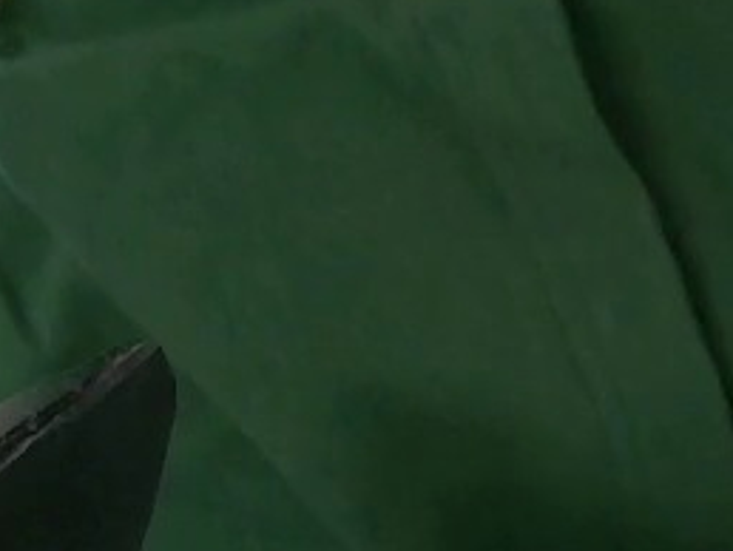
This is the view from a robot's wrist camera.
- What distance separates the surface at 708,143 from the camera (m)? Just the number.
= 0.198
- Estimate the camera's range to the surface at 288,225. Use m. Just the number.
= 0.228
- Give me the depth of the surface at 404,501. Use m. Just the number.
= 0.225
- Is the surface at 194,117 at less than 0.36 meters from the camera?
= yes
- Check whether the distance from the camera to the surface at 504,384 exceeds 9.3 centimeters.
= yes
